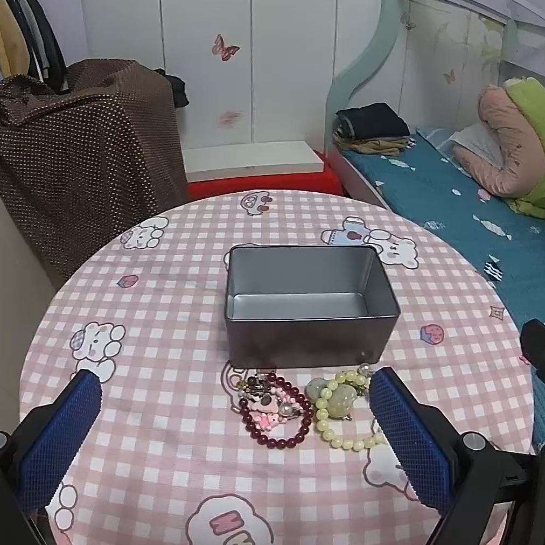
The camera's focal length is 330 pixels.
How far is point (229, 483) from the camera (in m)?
0.219
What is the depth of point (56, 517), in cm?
18.8
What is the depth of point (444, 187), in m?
1.143
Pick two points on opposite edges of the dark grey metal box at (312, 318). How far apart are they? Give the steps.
Physical size ≈ 11.5 cm
Edges: (312, 246), (313, 367)
Apparent size = √((313 − 312)² + (367 − 246)²) = 121 px
